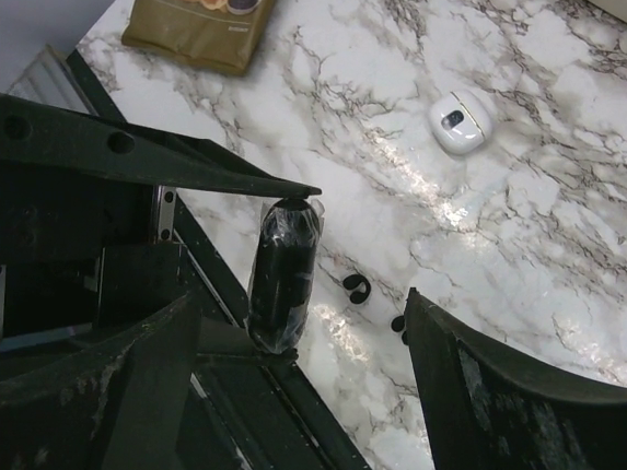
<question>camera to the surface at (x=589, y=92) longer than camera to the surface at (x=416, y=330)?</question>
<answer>yes</answer>
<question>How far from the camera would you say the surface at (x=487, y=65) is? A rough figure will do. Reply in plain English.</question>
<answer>385 mm from the camera.</answer>
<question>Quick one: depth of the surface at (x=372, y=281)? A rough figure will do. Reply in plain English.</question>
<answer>389 mm.</answer>
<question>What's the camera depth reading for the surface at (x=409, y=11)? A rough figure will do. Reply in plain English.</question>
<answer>Approximately 421 mm.</answer>
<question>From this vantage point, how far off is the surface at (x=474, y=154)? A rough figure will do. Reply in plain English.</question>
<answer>376 mm, roughly.</answer>
